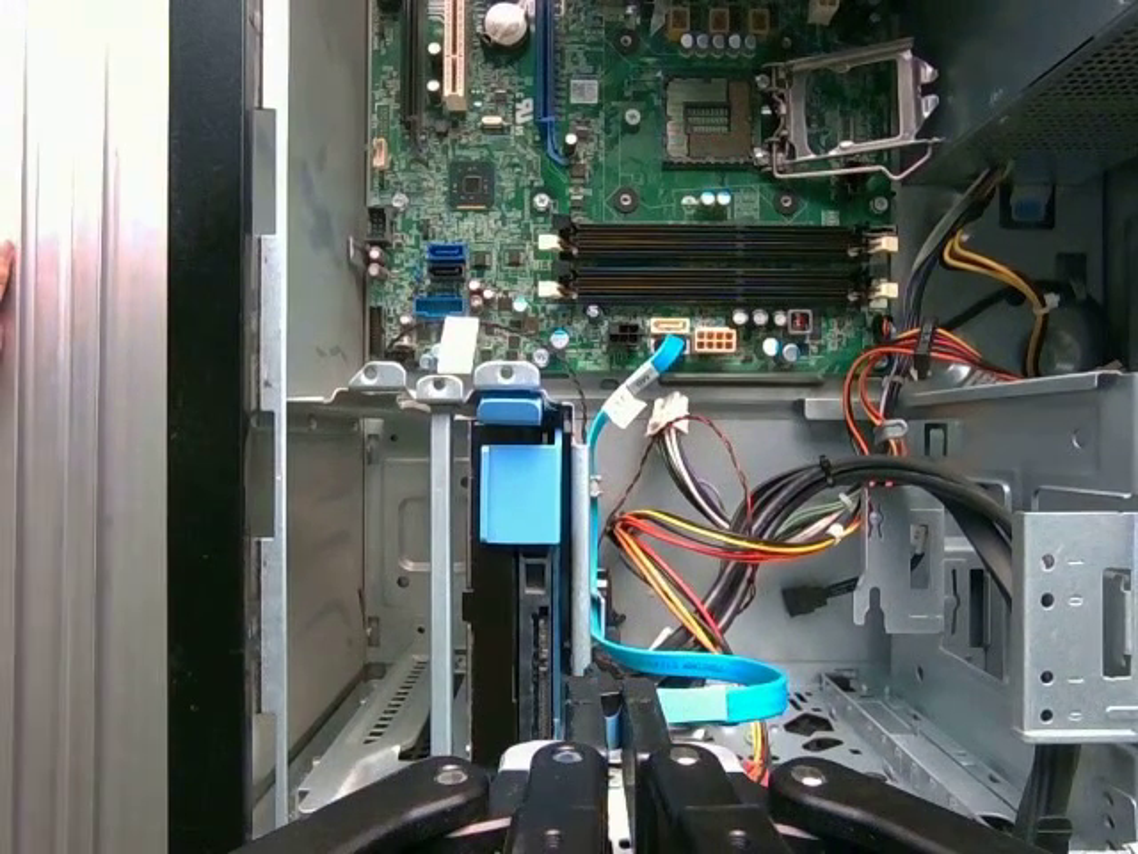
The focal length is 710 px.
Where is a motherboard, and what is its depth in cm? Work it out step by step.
Position in the image: (578, 187)
Edges: (368, 187), (889, 187)
Size in the image = 889 - 368 = 521 px
Actual size ≈ 24.2 cm
Depth = focal length × actual size / size in the image = 710 × 24.2 / 521 = 33.0 cm
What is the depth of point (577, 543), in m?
0.196
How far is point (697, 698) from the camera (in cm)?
16.3
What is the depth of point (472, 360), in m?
0.265
